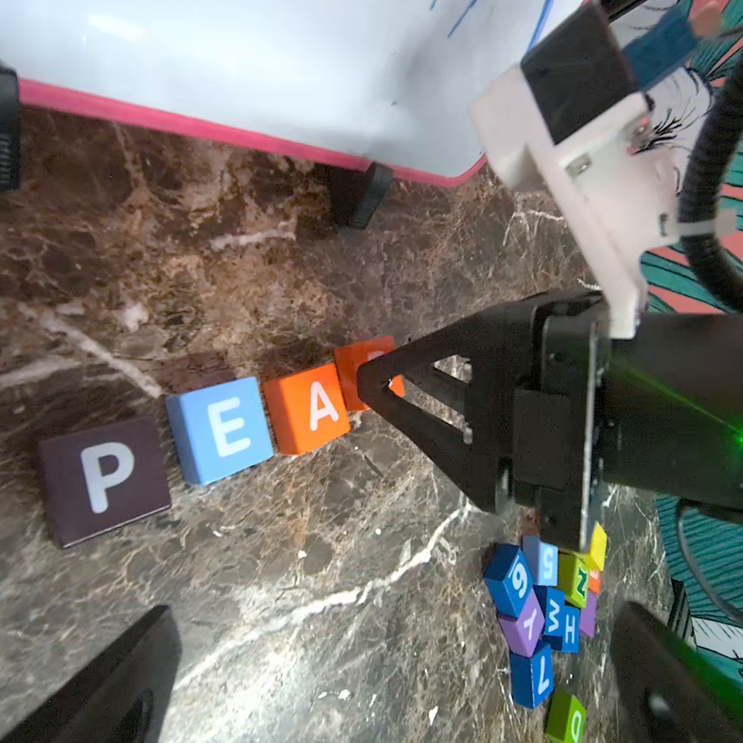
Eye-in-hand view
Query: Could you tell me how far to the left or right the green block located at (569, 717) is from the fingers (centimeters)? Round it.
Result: 13 cm to the right
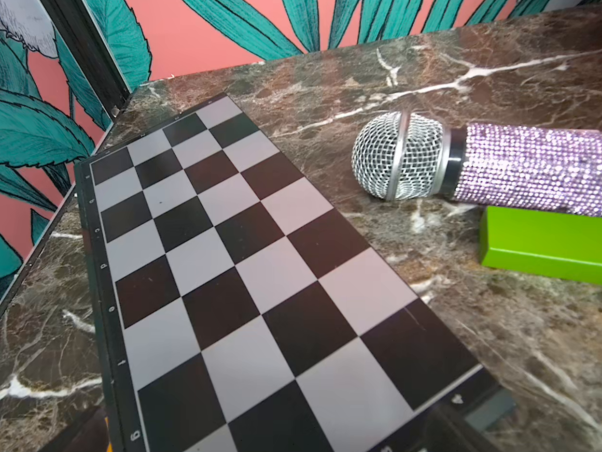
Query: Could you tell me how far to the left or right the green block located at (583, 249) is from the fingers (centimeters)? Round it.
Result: 15 cm to the right
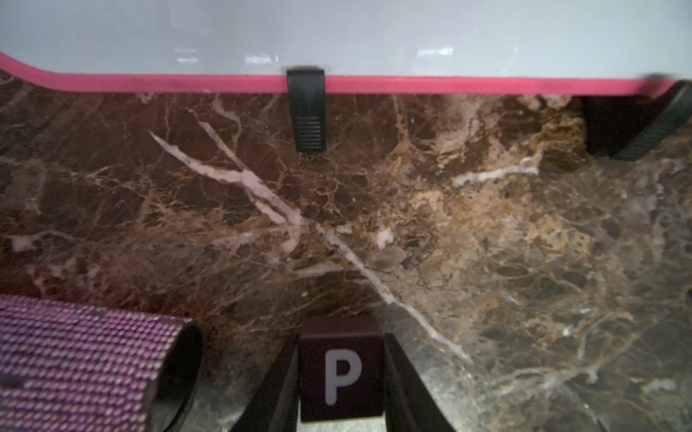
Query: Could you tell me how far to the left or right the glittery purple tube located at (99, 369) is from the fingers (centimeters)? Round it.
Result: 7 cm to the left
